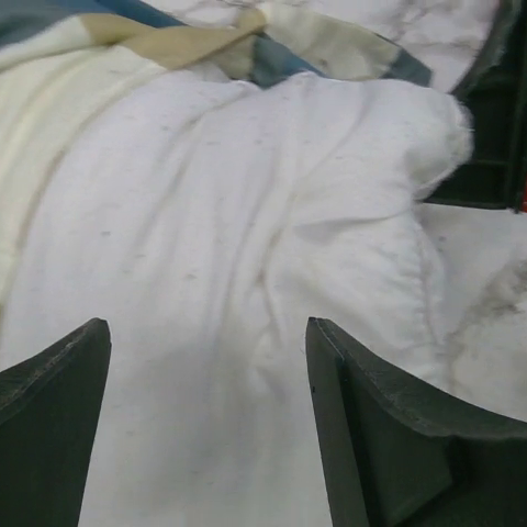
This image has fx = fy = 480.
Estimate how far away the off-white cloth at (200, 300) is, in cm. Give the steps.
Real size ~ 19.4 cm
Endpoints: (13, 285), (437, 319)
Apparent size = sqrt((437 - 13)**2 + (319 - 285)**2) = 425 px
Depth = focal length * real size / apparent size = 480 * 19.4 / 425 = 21.9 cm
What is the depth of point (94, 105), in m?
0.232
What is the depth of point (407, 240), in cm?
19.9
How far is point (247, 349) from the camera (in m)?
0.210
